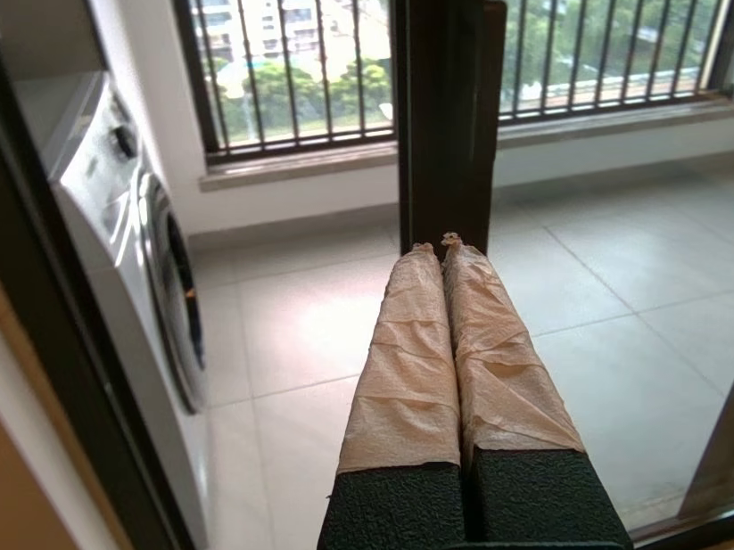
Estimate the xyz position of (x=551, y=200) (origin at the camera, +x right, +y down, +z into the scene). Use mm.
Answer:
(775, -309, 2406)

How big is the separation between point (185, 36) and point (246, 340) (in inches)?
39.27

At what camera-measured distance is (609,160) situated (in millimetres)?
2459

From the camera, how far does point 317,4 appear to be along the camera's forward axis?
6.503ft

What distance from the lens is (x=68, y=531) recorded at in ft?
1.604

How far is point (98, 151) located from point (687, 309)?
1708 mm

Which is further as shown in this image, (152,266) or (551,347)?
(551,347)

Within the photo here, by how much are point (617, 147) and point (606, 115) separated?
142 mm

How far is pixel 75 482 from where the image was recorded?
0.540 m

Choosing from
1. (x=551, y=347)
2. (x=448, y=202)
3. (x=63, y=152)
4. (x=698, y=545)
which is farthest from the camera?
(x=551, y=347)

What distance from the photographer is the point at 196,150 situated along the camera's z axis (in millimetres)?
1983

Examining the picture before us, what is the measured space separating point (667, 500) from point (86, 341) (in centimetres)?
125.6

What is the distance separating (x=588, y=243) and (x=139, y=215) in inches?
65.18

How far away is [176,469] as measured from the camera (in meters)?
1.013

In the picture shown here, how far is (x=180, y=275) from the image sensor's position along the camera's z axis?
52.25 inches

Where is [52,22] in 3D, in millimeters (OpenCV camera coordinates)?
(-615, -494, 1180)

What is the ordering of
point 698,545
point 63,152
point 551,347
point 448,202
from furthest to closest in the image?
point 551,347
point 698,545
point 63,152
point 448,202

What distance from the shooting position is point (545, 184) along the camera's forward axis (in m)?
2.446

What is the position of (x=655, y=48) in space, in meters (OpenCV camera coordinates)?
(1.210, -0.945, 2.402)

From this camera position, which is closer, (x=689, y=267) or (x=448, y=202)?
(x=448, y=202)

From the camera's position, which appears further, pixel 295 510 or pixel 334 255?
pixel 334 255

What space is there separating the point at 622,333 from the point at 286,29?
1.470 meters

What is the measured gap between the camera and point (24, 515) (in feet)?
1.521
